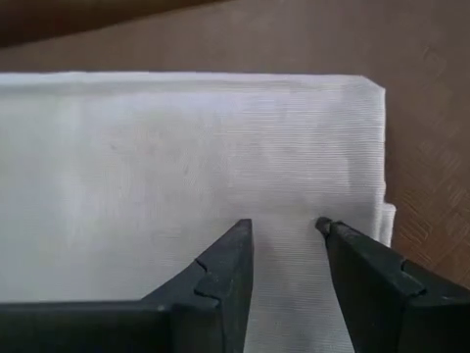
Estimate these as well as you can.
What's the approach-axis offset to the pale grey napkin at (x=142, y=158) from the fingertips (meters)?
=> 0.027 meters.
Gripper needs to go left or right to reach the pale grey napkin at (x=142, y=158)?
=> Left.
